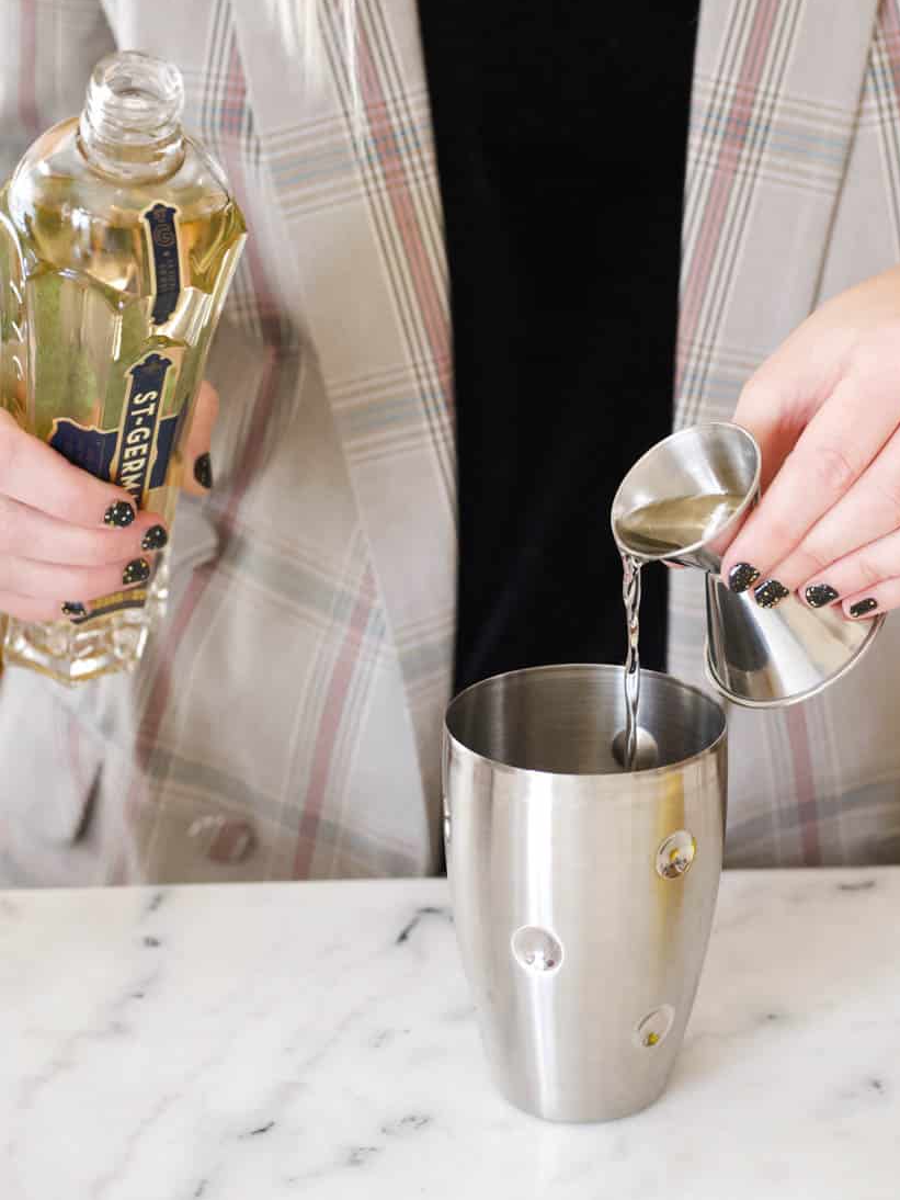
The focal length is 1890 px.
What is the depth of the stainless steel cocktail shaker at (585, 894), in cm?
63.7
